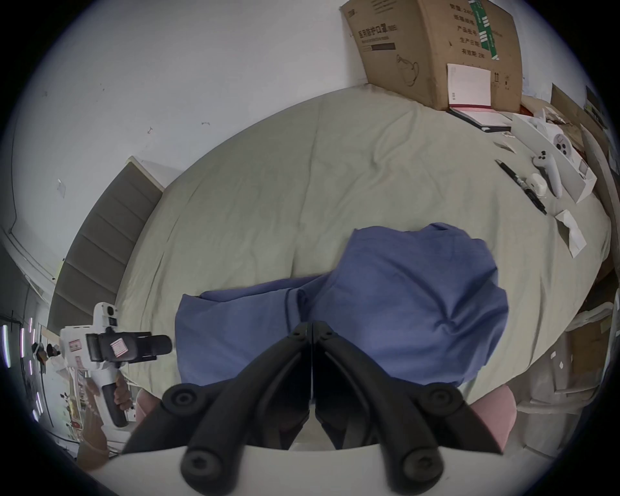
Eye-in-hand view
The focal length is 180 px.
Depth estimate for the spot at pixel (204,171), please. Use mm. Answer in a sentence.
By my estimate, the spot at pixel (204,171) is 686 millimeters from the camera.
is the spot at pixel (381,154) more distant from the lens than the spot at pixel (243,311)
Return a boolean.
True
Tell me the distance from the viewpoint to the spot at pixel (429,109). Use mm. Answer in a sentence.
The camera sees the spot at pixel (429,109) at a depth of 363 millimeters.
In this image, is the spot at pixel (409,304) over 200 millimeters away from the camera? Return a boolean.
False
